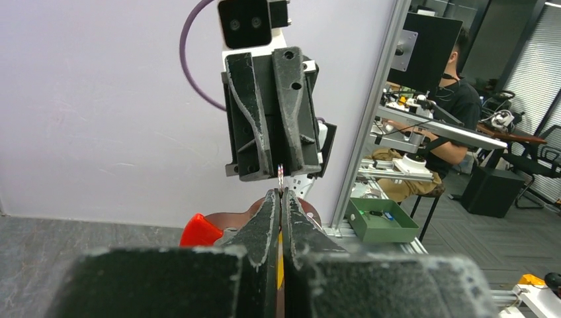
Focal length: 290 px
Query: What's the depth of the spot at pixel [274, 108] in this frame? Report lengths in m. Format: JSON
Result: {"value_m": 0.228}
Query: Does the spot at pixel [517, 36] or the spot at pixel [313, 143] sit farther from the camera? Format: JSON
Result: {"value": "spot at pixel [517, 36]"}
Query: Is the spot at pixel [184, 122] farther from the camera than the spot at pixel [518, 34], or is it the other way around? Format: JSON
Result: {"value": "spot at pixel [518, 34]"}
